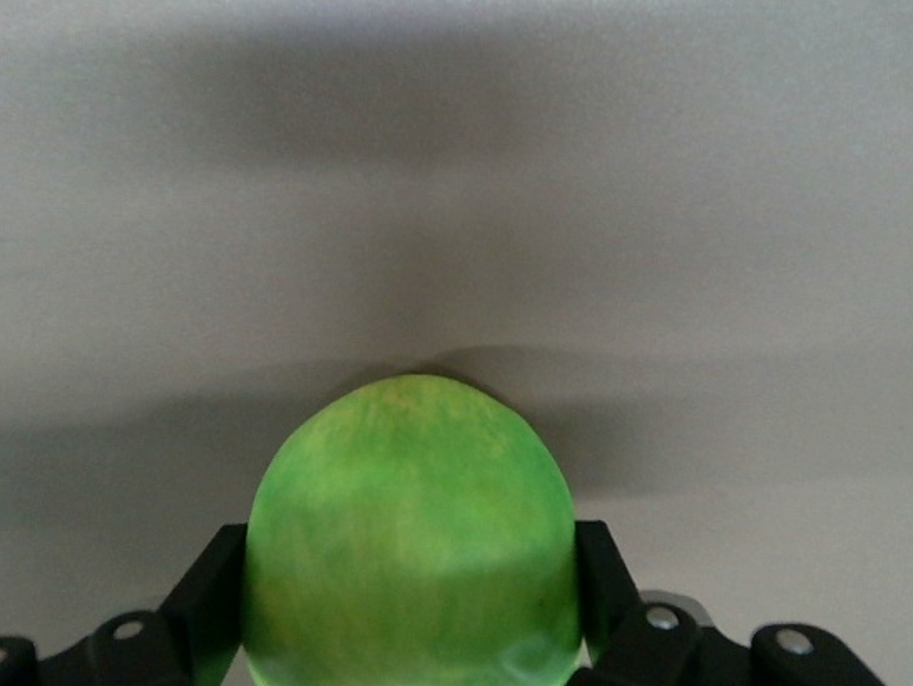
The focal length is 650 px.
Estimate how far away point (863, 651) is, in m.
0.215
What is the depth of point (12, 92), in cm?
14.6
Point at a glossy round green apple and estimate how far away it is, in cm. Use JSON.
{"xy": [410, 546], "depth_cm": 12.1}
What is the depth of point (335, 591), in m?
0.119
